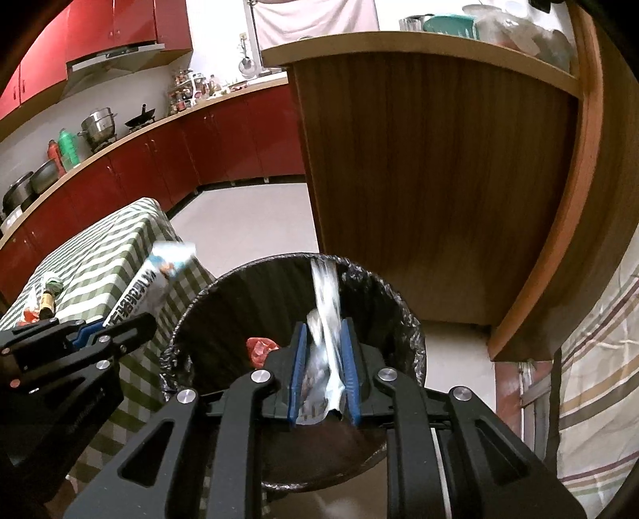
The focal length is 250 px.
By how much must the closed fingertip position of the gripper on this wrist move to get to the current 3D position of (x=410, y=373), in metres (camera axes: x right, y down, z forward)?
(0.064, 0.041, 0.032)

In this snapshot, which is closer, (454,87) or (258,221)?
(454,87)

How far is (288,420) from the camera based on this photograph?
0.062 metres

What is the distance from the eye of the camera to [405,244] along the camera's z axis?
1.714 feet

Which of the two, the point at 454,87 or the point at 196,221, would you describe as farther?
the point at 196,221

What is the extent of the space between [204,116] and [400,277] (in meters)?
1.807

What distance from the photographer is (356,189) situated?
0.465 metres

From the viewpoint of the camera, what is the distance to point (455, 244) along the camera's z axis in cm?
48.3

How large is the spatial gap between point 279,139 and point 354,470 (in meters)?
1.734

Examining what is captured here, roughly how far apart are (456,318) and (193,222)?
167.4 cm

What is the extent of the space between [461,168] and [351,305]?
33.5 cm

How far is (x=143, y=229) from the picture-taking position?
0.265 meters

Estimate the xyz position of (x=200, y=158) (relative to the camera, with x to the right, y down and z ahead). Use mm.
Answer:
(-1023, -915, 1710)

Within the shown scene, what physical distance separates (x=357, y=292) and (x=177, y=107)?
2.474 meters

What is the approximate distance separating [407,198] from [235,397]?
0.462 m

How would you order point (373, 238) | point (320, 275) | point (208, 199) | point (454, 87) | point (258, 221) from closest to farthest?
point (320, 275)
point (454, 87)
point (373, 238)
point (258, 221)
point (208, 199)

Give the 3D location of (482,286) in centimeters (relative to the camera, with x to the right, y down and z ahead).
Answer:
(40.9, 4.6, 53.6)

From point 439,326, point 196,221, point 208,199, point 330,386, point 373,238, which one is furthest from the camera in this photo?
point 208,199

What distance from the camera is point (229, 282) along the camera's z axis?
0.250 metres

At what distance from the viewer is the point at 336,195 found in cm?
48.7

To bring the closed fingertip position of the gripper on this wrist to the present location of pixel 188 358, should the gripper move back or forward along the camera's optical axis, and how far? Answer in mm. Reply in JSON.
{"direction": "forward", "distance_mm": 64}

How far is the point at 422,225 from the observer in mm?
477

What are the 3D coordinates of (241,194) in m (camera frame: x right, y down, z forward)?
(-0.627, -0.568, 1.751)

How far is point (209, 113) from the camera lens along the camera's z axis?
4.635 ft

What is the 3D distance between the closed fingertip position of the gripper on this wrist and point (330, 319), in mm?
14

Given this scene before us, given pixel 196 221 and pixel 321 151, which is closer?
pixel 321 151

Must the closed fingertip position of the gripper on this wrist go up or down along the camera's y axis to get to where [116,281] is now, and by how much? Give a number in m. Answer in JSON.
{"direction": "up", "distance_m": 0.024}
